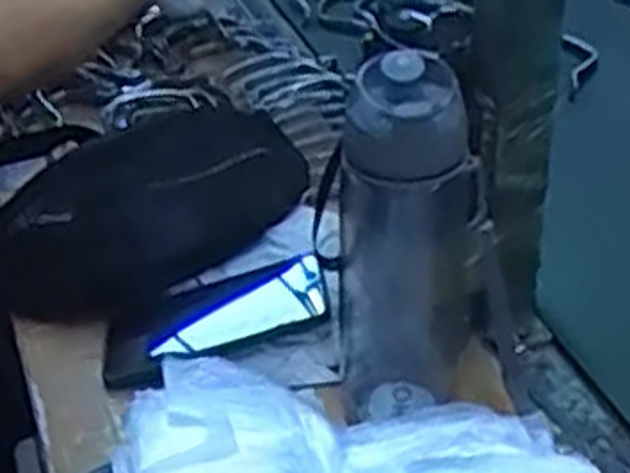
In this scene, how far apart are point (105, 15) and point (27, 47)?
0.079 metres

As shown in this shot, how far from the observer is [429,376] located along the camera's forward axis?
725 millimetres

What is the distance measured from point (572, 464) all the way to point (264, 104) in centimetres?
53.8

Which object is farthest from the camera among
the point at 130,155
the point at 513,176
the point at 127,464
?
the point at 130,155

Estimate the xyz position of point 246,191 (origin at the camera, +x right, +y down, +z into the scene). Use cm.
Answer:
(-5.3, -3.5, 87.2)

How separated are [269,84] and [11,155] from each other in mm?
252

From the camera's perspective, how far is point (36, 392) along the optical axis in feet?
2.562

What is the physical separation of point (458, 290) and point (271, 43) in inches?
20.31

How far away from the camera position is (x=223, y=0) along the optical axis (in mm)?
1171

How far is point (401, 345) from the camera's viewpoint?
2.389 ft

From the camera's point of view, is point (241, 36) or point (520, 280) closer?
point (520, 280)

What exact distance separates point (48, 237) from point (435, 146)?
0.396 meters

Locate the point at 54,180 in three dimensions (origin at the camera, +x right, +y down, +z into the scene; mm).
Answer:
(-198, -43, 849)

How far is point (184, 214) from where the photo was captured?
2.862 feet

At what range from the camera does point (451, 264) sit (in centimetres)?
70.2

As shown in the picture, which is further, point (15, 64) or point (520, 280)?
point (15, 64)

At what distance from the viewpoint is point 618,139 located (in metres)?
0.980

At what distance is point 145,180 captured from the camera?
858 millimetres

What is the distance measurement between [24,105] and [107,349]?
14.74 inches

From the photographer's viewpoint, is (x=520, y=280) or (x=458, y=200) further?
(x=520, y=280)

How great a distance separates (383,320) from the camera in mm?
739

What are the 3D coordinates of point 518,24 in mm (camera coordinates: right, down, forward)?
(115, -120, 651)

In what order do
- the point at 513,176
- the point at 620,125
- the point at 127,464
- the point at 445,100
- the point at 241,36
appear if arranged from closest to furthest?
the point at 445,100
the point at 127,464
the point at 513,176
the point at 620,125
the point at 241,36
